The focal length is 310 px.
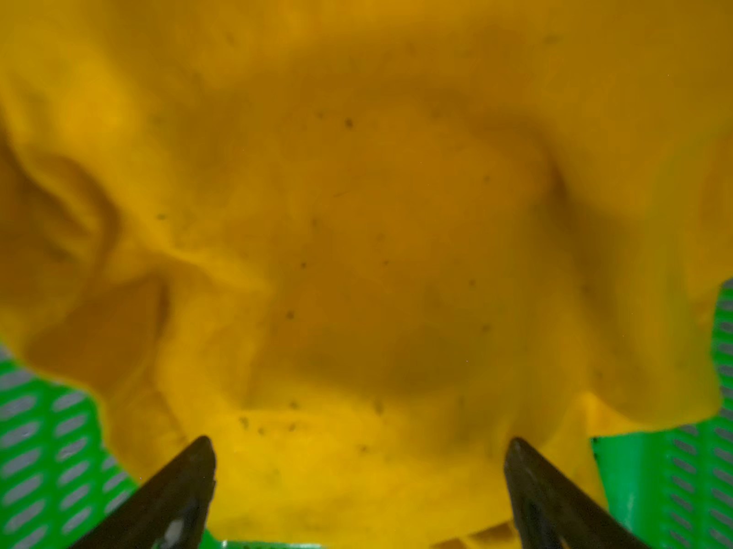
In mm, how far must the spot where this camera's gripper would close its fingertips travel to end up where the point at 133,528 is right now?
58

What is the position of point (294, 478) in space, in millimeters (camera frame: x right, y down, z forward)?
(-29, 76, 123)

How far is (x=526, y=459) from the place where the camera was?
8.3 cm

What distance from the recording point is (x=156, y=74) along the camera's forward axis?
7.9 cm

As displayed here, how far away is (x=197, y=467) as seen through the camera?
85mm

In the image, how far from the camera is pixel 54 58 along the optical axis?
0.246ft

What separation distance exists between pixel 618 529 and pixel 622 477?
116mm

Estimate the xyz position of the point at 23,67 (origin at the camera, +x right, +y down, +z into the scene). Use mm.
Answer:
(-83, -47, 75)

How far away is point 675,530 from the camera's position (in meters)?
0.142

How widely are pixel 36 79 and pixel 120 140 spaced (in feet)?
0.066

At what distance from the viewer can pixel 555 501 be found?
71mm

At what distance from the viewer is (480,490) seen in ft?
0.395

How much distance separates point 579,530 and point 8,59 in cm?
16.3

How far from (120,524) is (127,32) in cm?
10.4

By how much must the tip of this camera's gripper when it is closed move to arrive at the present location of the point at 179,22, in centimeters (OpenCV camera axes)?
(-4.8, -10.9, -1.8)

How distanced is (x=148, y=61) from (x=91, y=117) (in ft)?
0.069

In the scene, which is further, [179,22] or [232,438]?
[232,438]

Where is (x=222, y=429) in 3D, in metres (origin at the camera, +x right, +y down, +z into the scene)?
(-0.057, 0.058, 0.123)

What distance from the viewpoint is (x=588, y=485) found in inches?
5.01

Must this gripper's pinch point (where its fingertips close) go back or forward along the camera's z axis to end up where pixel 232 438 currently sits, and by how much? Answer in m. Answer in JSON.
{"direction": "forward", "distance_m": 0.028}

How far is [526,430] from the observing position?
0.375 ft

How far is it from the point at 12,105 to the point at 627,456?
9.82 inches
